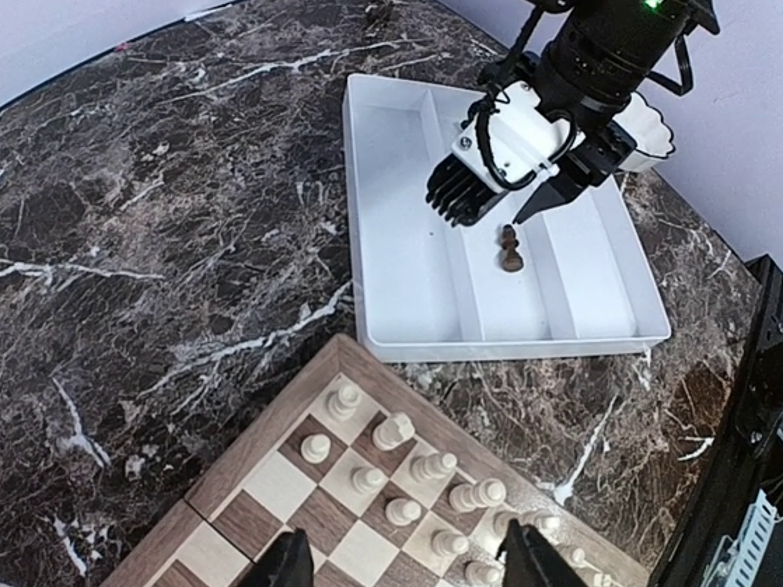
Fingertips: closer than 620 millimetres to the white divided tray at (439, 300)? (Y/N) Y.
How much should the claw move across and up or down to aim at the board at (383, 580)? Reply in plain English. Needs 11 millimetres to the left and 157 millimetres down to point at the board.
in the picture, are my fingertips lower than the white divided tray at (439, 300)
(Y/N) Y.
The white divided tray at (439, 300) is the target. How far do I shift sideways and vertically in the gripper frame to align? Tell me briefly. Move 28 millimetres to the right and 62 millimetres down.
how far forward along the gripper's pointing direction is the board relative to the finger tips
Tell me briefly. 91 millimetres or so.
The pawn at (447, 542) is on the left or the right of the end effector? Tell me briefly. Right, that's it.
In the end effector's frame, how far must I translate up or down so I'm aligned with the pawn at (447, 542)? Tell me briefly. You'd move 137 millimetres down.
